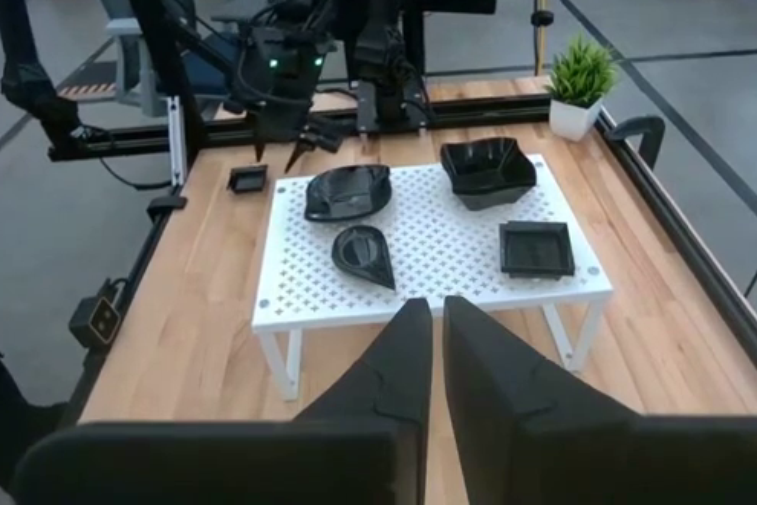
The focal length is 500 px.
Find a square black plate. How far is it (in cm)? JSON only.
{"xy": [536, 242], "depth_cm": 45.9}
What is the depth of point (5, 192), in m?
2.276
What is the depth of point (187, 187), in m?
0.815
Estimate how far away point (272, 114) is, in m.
0.655
